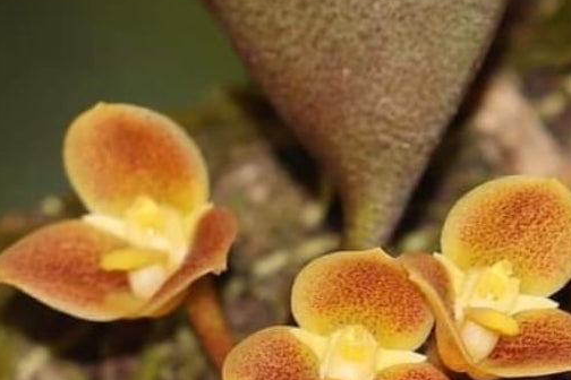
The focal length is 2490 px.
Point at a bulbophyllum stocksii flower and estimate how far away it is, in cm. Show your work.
Location: (130, 229)
Edges: (125, 319), (130, 106)
Size in pixels = √((130 − 125)² + (319 − 106)²) = 213 px
Actual size ≈ 1.2 cm
Distance from the camera = focal length × actual size ÷ size in pixels = 2490 × 1.2 ÷ 213 = 14.0 cm
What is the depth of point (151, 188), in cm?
14.6
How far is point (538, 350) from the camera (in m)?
0.134
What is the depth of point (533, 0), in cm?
18.4
